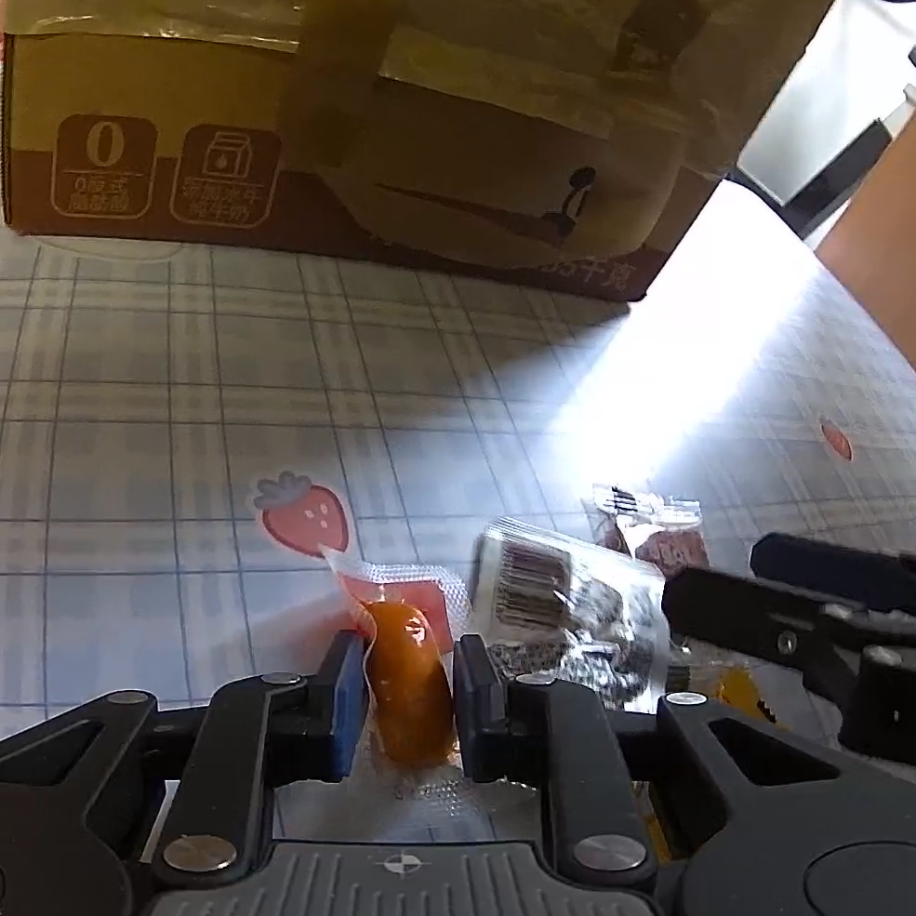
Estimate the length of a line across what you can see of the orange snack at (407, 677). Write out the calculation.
Actual size ≈ 3.7 cm
Edge pixels: (393, 603), (424, 766)
Size in the image = √((424 − 393)² + (766 − 603)²) = 166 px
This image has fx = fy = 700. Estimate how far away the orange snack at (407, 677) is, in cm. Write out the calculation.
Distance from the camera = focal length × actual size ÷ size in the image = 700 × 3.7 ÷ 166 = 15.6 cm
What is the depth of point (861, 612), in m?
0.129
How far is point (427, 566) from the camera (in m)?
0.195
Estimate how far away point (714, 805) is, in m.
0.066
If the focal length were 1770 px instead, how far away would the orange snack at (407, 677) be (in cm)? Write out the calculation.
Distance from the camera = focal length × actual size ÷ size in the image = 1770 × 3.7 ÷ 166 = 39.5 cm
